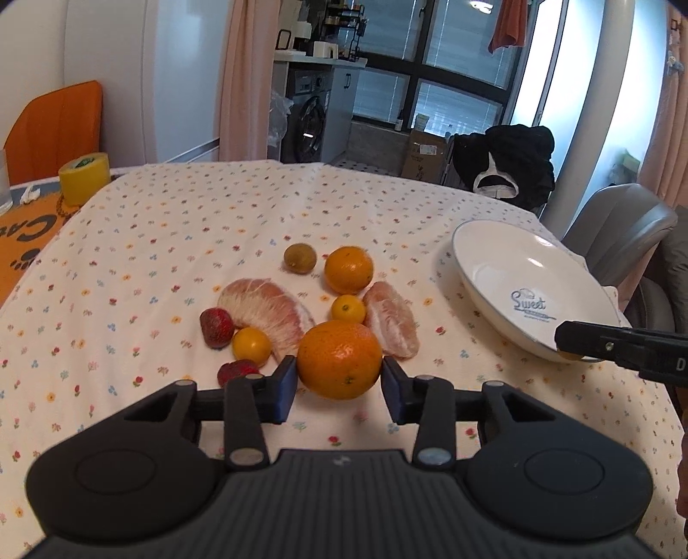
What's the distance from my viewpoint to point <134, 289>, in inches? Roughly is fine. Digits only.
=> 9
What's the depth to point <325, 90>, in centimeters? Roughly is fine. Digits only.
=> 174
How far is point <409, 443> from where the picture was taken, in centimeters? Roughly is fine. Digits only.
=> 17
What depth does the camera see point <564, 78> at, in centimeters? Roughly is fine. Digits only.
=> 110
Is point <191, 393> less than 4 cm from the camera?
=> No
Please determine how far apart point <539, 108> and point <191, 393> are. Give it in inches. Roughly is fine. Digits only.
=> 82
